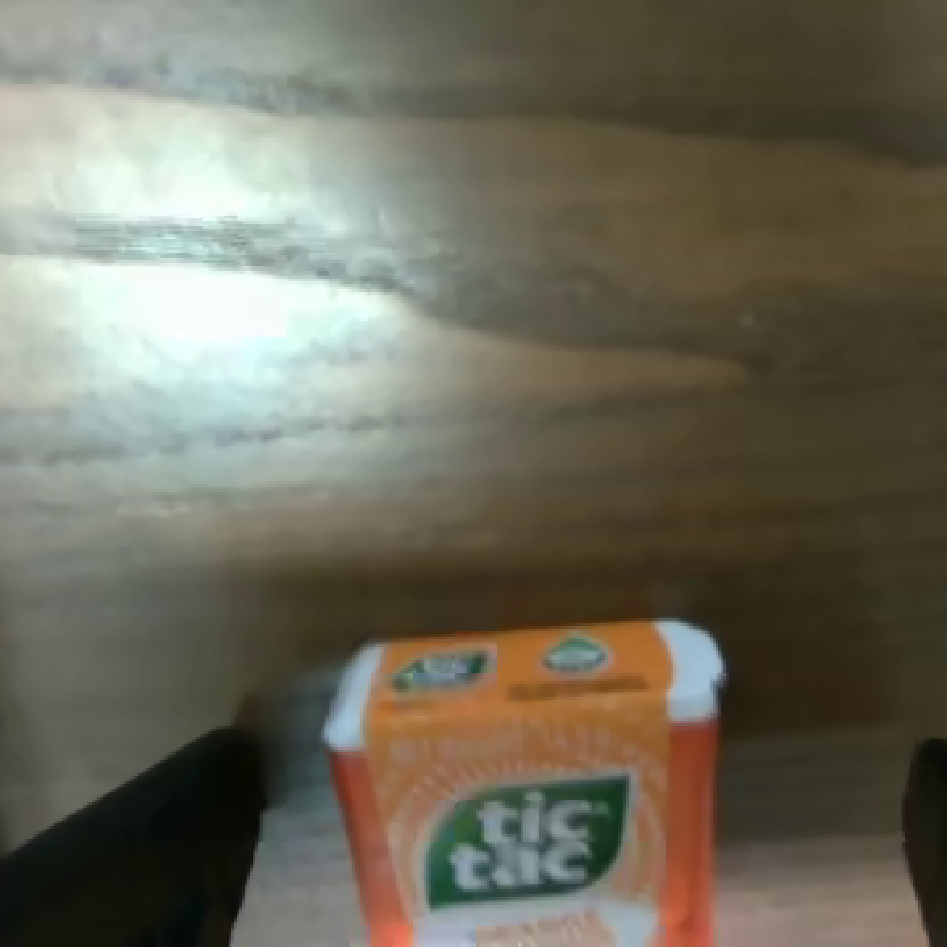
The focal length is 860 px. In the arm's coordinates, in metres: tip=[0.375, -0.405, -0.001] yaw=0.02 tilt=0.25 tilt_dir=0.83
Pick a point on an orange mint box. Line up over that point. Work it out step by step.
Orange mint box: at (524, 787)
Spot straight below the gripper: (565, 791)
Offset right in the picture ≈ -0.005 m
Offset up in the picture ≈ 0.012 m
Picture right, in the arm's axes = (cos(yaw), sin(yaw)) = (cos(0.02), sin(0.02)) = (1.000, 0.020)
Picture up, in the arm's axes = (-sin(yaw), cos(yaw)) = (-0.020, 1.000)
Move = offset right × picture right + offset up × picture up = -0.005 × (1.000, 0.020) + 0.012 × (-0.020, 1.000) = (-0.005, 0.012) m
Goal = tip + move = (0.375, -0.405) + (-0.005, 0.012) = (0.370, -0.393) m
Distance to move = √((-0.005)² + 0.012²) = 0.013 m
Lined up before moving (within 0.02 m)? 0.013 < 0.02, so yes
